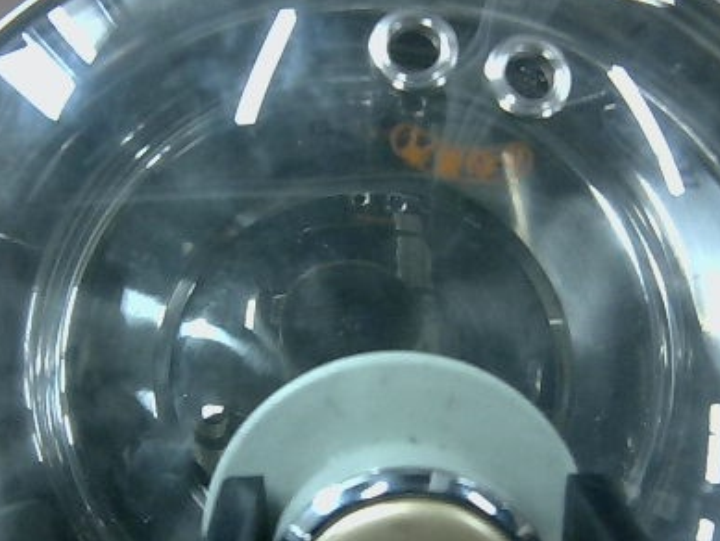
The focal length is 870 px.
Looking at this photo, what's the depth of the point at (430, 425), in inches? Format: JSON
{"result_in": 5.7}

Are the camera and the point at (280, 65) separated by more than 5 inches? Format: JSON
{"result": true}

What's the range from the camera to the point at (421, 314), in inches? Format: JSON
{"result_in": 7.9}

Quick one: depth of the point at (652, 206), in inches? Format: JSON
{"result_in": 7.6}

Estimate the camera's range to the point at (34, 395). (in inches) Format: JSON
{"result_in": 7.8}

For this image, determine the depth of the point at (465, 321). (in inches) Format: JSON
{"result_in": 7.9}

